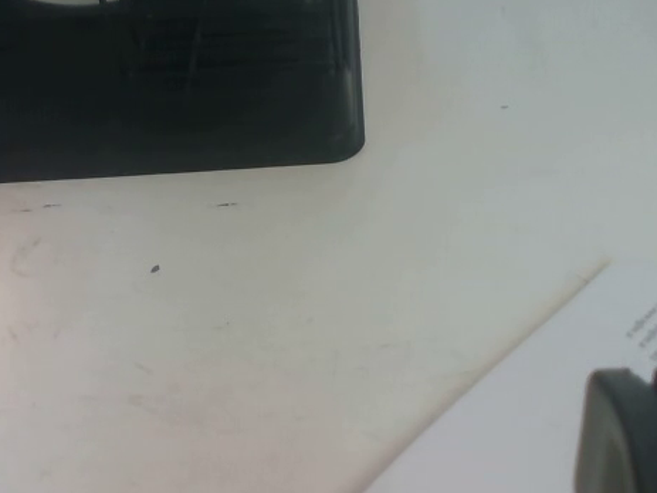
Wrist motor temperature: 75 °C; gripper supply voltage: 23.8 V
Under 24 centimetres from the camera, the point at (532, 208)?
no

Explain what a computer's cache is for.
A cache keeps frequently used data close at hand so that it can be accessed faster.

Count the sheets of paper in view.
One.

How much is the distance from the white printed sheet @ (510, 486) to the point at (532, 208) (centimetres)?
about 14.8 centimetres

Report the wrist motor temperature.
75 °C

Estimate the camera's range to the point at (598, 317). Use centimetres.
about 30.6 centimetres

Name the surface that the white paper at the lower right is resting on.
A scuffed, off-white surface.

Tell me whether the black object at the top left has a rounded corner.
Yes, it does.

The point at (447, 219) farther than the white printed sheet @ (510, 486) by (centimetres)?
about 11.1 centimetres

